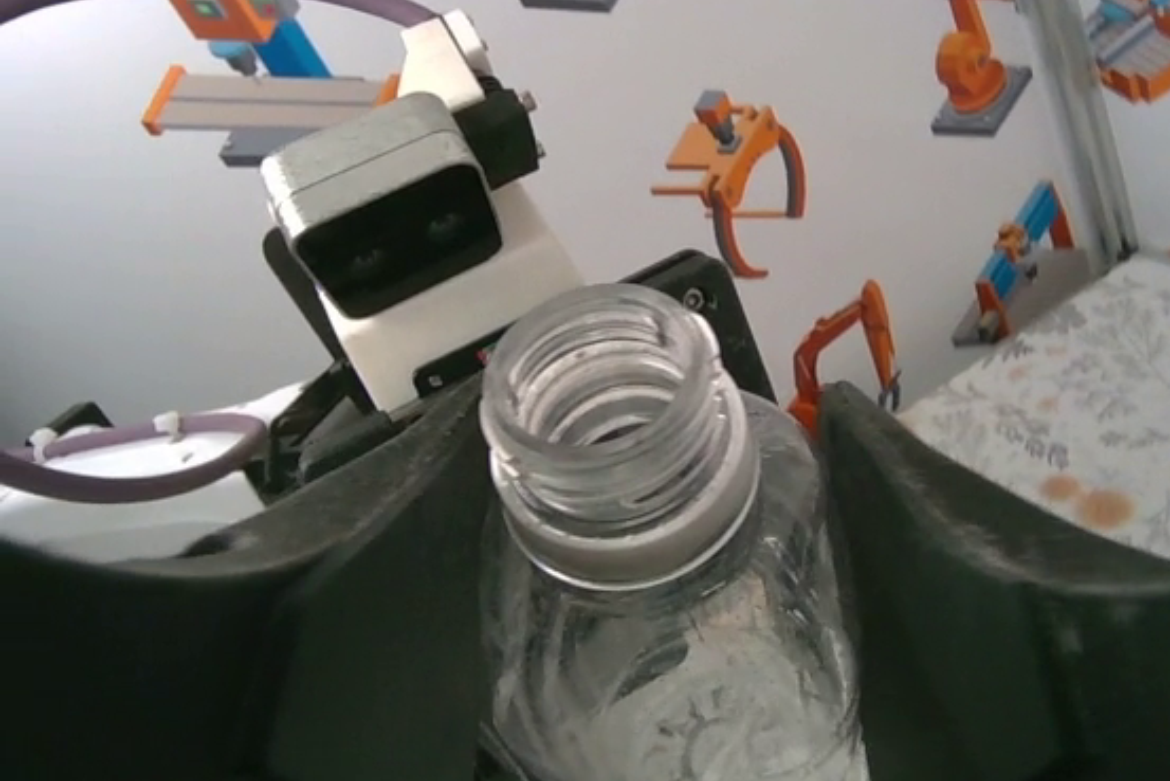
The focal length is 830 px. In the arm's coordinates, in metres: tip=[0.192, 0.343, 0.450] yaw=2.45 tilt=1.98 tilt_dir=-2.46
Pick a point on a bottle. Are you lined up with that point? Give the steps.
Bottle: at (661, 600)
Going straight down, the gripper lands: below the image
Gap right in the image ~ -0.013 m
Gap up in the image ~ -0.020 m, ignoring height (the point only appears above the landing spot because of the viewpoint)
Image right, in the arm's axes = (cos(yaw), sin(yaw)) = (cos(2.45), sin(2.45)) = (-0.770, 0.638)
Image up, in the arm's axes = (-sin(yaw), cos(yaw)) = (-0.638, -0.770)
Move = gap right * image right + gap up * image up = -0.013 * (-0.770, 0.638) + (-0.020) * (-0.638, -0.770) = (0.023, 0.007) m
Target = tip + move = (0.192, 0.343) + (0.023, 0.007) = (0.215, 0.350) m
Distance to move = sqrt(0.023**2 + 0.007**2) = 0.024 m
Lined up (within 0.02 m)? 0.024 >= 0.02, so no
